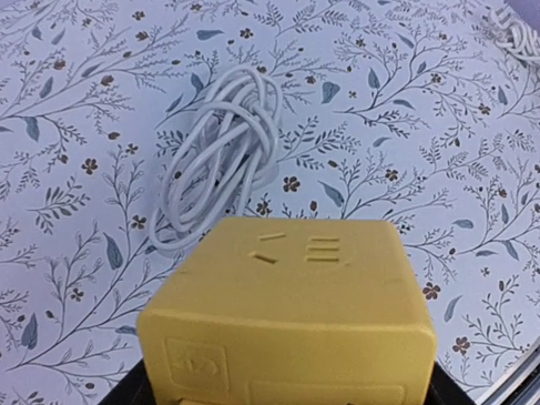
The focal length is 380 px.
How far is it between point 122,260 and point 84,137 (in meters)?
0.14

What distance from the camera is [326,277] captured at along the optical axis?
80mm

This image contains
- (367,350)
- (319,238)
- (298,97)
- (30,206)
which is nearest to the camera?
(367,350)

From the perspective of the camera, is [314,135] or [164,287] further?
[314,135]

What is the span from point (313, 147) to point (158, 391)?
0.32 metres

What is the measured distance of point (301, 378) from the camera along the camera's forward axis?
0.217ft

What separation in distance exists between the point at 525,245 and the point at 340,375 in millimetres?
398

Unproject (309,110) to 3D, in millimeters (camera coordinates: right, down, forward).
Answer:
(42, -97, 389)

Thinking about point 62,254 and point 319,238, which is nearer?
point 319,238

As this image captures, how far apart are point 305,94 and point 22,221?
1.053ft

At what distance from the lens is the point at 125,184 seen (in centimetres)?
34.0

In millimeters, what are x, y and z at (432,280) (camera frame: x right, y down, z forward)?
(155, 76, 334)

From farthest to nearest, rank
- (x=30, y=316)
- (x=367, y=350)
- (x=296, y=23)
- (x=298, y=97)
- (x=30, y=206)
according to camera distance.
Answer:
(x=296, y=23) → (x=298, y=97) → (x=30, y=206) → (x=30, y=316) → (x=367, y=350)

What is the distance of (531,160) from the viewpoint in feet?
1.31

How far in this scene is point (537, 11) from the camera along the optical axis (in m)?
0.53

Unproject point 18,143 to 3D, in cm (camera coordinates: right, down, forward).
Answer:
(-27.1, -5.7, 34.2)

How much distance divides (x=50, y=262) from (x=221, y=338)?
30.8cm

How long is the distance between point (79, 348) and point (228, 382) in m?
0.28

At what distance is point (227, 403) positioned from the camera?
7.1 cm

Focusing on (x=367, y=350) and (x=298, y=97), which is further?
(x=298, y=97)

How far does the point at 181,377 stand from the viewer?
7.1 centimetres

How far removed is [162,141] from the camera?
0.36m

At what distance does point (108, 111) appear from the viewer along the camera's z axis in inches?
14.39
